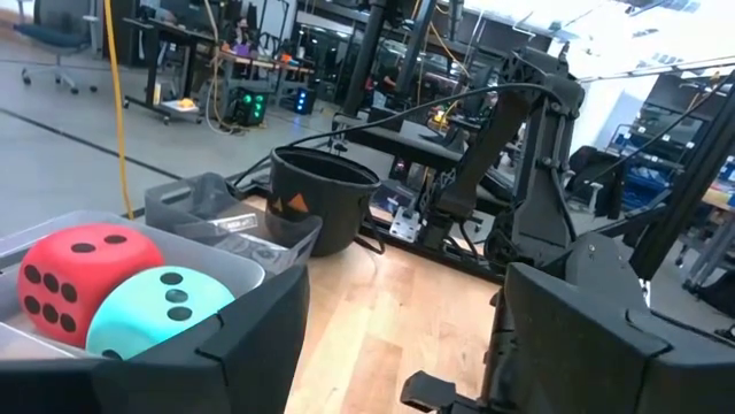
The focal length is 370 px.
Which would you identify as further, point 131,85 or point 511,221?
point 131,85

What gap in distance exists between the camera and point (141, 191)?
2324 mm

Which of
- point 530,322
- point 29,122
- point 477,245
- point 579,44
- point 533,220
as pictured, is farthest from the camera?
point 579,44

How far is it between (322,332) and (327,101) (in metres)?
5.367

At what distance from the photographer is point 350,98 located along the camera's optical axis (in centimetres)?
113.4

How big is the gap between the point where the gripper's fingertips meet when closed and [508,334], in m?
0.248

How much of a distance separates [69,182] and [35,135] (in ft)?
2.767

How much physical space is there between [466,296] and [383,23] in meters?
0.841

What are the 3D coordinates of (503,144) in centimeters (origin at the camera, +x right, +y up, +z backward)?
(20.5, 10.2, -57.1)

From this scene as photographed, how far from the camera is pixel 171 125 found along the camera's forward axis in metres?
3.676

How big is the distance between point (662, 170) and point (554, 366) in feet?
17.166

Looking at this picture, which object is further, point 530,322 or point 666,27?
point 666,27

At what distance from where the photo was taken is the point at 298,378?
0.357 m

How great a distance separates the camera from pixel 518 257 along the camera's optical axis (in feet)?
1.138

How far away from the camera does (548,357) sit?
85 millimetres

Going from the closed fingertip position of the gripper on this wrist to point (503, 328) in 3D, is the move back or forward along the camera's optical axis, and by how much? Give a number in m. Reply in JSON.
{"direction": "forward", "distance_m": 0.213}

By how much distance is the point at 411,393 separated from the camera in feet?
0.919

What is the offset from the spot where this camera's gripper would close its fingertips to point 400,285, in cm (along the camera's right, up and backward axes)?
(3.6, -9.8, -47.6)

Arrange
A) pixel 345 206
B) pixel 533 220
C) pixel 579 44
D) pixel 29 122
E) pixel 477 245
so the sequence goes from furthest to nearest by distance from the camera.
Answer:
pixel 579 44 → pixel 29 122 → pixel 477 245 → pixel 345 206 → pixel 533 220

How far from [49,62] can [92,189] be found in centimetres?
332.2

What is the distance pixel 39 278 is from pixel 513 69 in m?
0.522

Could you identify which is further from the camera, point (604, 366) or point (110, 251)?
point (110, 251)

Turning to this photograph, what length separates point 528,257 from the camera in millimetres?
347

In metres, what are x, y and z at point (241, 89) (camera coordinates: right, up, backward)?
(-1.541, 1.455, -4.438)

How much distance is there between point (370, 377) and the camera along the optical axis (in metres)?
0.387

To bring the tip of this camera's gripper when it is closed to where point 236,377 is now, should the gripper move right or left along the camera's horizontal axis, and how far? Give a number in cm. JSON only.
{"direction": "left", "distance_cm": 3.3}

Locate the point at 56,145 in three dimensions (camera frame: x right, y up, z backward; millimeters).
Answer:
(-2190, 456, -2570)
